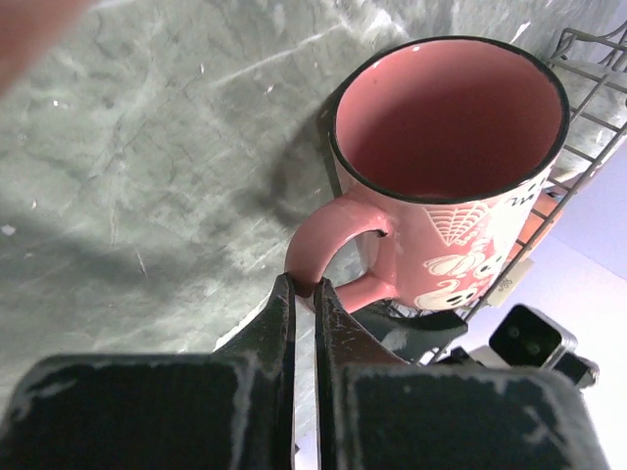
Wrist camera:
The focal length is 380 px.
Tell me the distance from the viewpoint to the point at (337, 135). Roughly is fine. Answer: 15cm
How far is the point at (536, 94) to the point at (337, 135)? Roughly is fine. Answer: 8cm
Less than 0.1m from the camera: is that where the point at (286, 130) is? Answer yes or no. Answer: No
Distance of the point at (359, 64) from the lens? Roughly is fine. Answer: 16cm
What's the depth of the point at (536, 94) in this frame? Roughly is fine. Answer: 14cm
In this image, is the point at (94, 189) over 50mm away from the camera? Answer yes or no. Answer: Yes
